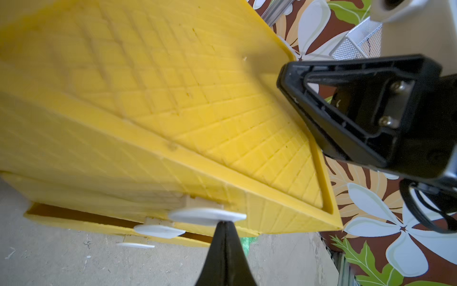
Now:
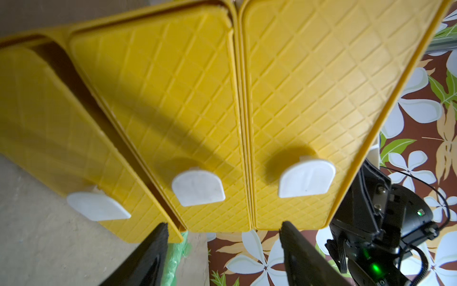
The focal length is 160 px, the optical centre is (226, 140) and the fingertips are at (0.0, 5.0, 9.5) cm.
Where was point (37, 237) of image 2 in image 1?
[127, 258]
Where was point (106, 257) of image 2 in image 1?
[179, 257]
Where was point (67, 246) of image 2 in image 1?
[146, 258]
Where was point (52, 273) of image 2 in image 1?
[144, 274]
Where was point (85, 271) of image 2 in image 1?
[166, 268]
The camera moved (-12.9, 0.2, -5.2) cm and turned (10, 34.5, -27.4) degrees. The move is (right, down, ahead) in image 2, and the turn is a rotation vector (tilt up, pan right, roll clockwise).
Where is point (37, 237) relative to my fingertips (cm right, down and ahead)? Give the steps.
Same point in image 1: (127, 258)
Lens distortion: small
Without the rotation = (127, 258) rotated by (-10, -34.5, 27.4) degrees = (-505, 347)
Shift in x = -505 - 37 = -542 px
Pixels from centre = -505 - 226 = -731 px
Depth = (focal length · move right - pixels from centre · move ahead) / shift = (160 · (-12.9) - (-731) · (-5.2)) / (-542) = (-2064 - 3801.2) / (-542) = -5865.2 / (-542) = 10.8 cm
Right of the camera ≈ -12.8 cm
Down from the camera ≈ 6.2 cm
From the fingertips = (right, down, depth) - fingertips = (-12.8, 6.2, 10.8) - (0.0, 5.0, 9.5) = (-12.8, 1.2, 1.3) cm
Between the fingers? no
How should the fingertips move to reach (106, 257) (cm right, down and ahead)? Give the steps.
Same point in image 1: (179, 257)
Lens distortion: small
Without the rotation = (179, 257) rotated by (-10, -34.5, 27.4) degrees = (-154, 325)
Shift in x = -154 - 106 = -260 px
Pixels from centre = -154 - 226 = -380 px
Depth = (focal length · move right - pixels from centre · move ahead) / shift = (160 · (-12.9) - (-380) · (-5.2)) / (-260) = (-2064 - 1976) / (-260) = -4040 / (-260) = 15.5 cm
Right of the camera ≈ -11.7 cm
Down from the camera ≈ 10.7 cm
From the fingertips = (right, down, depth) - fingertips = (-11.7, 10.7, 15.5) - (0.0, 5.0, 9.5) = (-11.7, 5.7, 6.0) cm
Between the fingers? no
